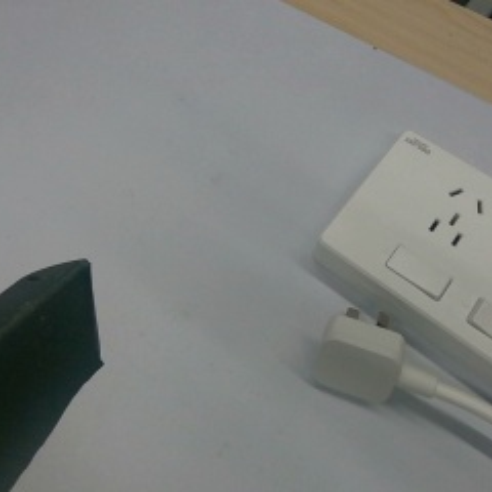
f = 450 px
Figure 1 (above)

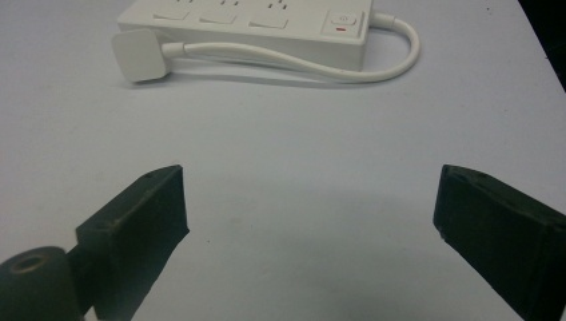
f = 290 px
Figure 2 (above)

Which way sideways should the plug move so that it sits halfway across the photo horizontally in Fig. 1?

left

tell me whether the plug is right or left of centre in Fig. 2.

left

